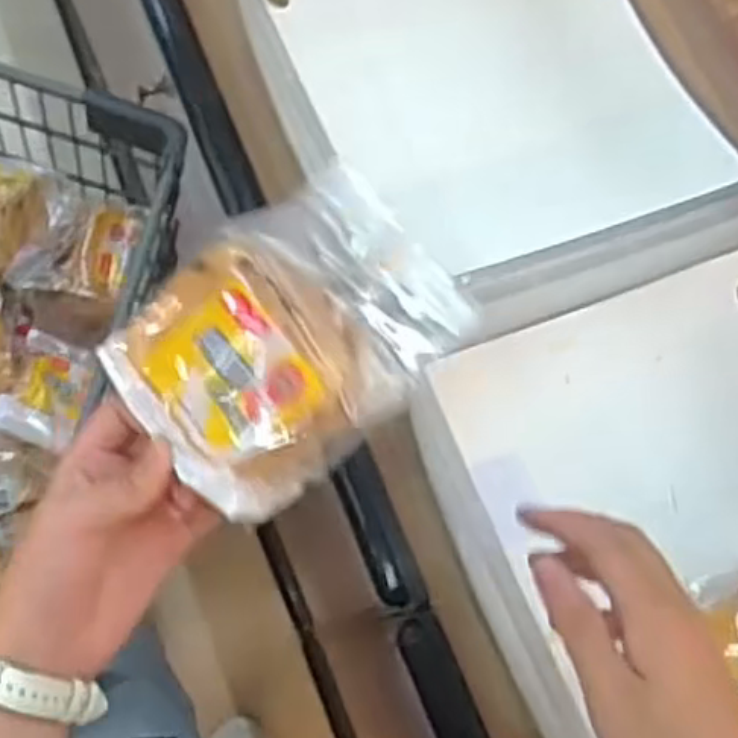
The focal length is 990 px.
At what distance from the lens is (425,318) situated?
1.290ft

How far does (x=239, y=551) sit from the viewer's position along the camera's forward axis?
131.1 cm

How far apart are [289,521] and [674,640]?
2.933 feet

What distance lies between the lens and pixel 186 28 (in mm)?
706

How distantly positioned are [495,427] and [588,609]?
0.24 m

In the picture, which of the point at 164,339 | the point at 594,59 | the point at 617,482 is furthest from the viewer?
the point at 594,59

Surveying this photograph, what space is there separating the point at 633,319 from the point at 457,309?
0.845ft

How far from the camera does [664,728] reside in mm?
380

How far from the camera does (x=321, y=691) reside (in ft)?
4.10

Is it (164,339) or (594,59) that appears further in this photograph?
(594,59)

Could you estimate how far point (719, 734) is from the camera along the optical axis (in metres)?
0.38

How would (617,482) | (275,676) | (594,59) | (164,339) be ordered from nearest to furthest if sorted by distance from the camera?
(164,339) → (617,482) → (594,59) → (275,676)

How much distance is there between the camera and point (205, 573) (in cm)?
132.3

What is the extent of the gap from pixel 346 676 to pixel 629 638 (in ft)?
2.92

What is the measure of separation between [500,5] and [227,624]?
2.981ft

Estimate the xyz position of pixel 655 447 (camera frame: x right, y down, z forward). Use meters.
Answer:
(0.170, 0.046, 0.621)

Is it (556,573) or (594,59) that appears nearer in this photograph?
(556,573)

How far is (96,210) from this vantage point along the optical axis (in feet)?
2.68

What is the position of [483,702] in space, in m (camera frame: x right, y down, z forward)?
(0.065, 0.195, 0.603)

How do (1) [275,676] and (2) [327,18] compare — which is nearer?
(2) [327,18]

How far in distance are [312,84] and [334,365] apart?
356mm

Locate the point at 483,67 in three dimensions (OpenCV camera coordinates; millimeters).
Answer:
(77, -205, 674)

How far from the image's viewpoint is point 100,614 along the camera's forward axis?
15.72 inches
